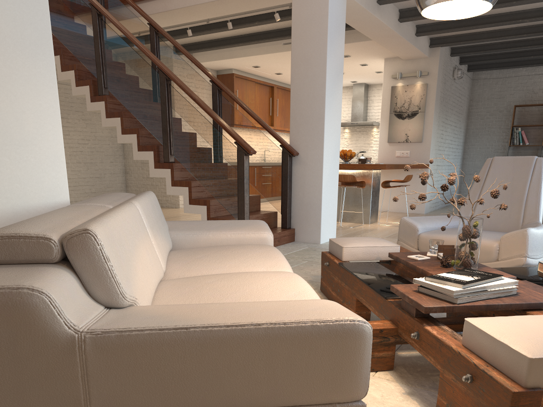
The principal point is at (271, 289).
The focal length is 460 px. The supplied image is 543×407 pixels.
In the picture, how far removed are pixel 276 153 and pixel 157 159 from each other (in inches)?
53.9

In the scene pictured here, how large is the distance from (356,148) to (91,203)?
1080 centimetres

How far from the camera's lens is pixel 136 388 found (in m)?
1.22

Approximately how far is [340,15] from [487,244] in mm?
3375

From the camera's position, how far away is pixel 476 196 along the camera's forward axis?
12.7ft

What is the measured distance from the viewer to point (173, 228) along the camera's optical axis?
123 inches

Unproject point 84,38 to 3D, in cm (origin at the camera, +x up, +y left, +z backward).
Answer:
(297, 222, -547)

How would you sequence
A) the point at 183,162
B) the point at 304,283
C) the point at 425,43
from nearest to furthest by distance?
the point at 304,283, the point at 183,162, the point at 425,43

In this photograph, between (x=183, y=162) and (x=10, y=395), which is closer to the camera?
(x=10, y=395)

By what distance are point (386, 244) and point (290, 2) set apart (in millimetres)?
4861

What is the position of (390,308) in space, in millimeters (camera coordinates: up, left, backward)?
(-90, -560, -2186)

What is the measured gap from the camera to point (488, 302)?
6.24 ft

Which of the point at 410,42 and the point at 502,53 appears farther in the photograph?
the point at 502,53

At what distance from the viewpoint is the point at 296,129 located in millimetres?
5327

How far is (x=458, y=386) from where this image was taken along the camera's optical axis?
1.61m

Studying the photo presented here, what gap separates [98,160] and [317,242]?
6.09 metres

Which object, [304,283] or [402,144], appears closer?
[304,283]

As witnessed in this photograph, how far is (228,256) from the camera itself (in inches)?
101

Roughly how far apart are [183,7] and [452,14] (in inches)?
205

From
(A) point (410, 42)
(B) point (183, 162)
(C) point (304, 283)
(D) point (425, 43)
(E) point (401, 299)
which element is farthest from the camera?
(D) point (425, 43)

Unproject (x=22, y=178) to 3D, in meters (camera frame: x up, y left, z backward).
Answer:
(0.57, 1.27, -2.36)

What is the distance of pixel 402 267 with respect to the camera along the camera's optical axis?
3.10 metres

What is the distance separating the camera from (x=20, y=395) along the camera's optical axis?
1175 millimetres
